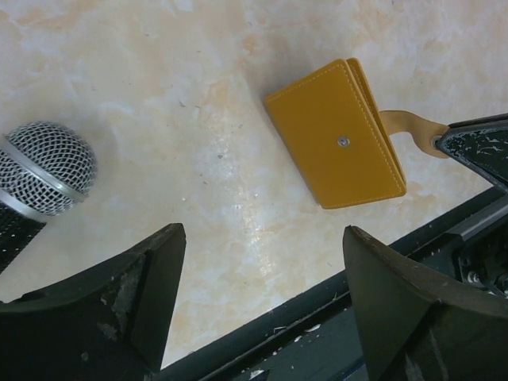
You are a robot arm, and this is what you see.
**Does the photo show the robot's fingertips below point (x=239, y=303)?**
no

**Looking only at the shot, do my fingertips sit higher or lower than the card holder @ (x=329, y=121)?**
lower

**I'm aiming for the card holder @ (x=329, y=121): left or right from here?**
right

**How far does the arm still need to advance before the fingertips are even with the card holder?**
approx. 10.7 cm

